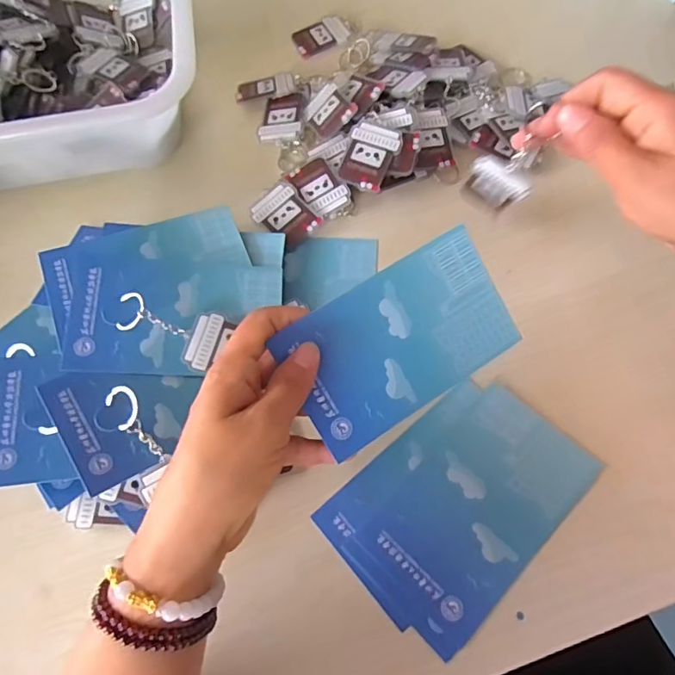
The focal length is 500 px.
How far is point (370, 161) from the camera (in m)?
0.386
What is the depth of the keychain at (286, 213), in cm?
38.8
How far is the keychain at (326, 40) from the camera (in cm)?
47.7
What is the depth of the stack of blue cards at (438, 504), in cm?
30.0
